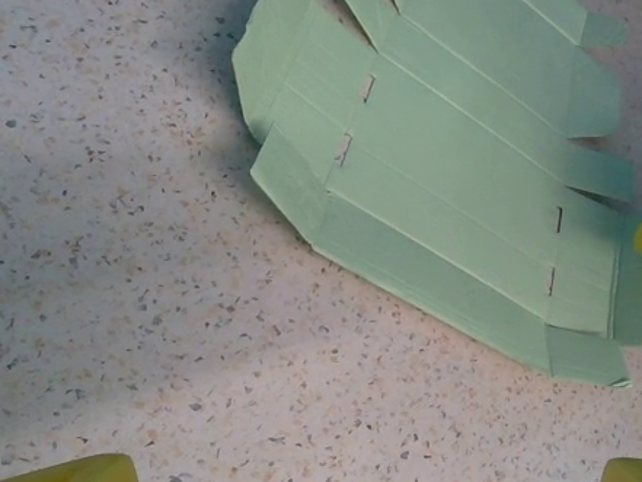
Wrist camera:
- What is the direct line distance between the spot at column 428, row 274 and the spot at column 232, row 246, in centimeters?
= 10.1
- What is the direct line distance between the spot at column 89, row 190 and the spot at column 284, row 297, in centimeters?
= 8.7
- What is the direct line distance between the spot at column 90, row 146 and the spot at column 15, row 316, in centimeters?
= 7.2
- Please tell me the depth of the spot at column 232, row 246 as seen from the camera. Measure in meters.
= 0.240
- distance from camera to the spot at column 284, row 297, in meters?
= 0.242
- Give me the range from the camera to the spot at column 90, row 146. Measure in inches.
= 9.0
